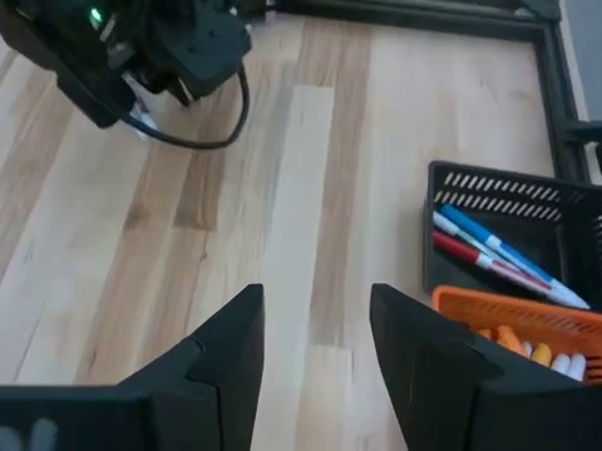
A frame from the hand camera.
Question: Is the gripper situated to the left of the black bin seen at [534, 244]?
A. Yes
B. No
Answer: A

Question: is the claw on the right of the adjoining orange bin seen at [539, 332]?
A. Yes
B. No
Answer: B

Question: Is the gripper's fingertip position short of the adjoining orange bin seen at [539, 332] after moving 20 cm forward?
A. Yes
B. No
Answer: B

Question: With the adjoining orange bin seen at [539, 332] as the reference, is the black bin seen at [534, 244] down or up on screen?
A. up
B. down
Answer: A

